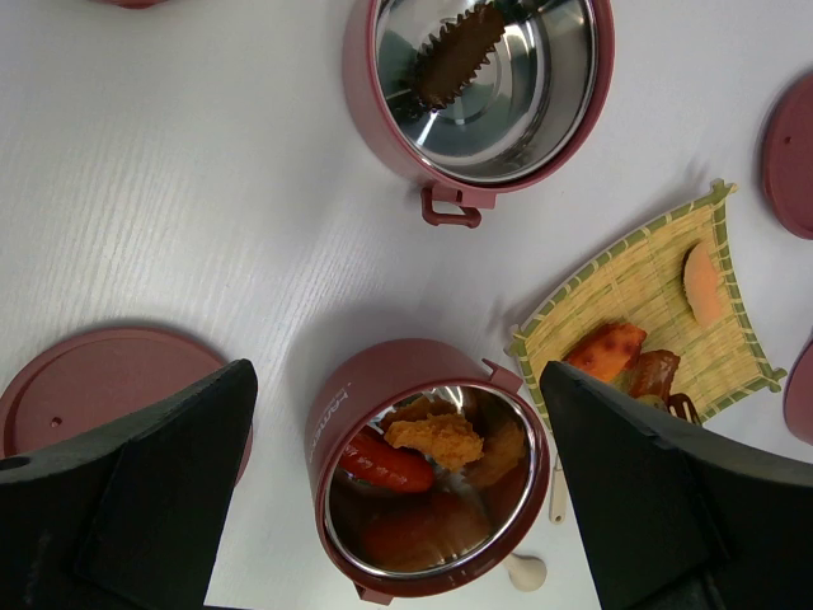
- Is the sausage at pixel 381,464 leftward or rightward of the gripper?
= left
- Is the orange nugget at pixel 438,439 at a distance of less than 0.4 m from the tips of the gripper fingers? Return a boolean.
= true
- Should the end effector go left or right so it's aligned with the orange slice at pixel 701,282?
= right
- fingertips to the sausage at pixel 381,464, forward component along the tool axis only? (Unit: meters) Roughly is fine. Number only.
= 0.06
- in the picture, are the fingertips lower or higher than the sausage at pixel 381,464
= higher
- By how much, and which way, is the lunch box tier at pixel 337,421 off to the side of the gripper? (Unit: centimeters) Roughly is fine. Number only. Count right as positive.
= -4
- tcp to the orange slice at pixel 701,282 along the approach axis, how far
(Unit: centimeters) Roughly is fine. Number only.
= 20
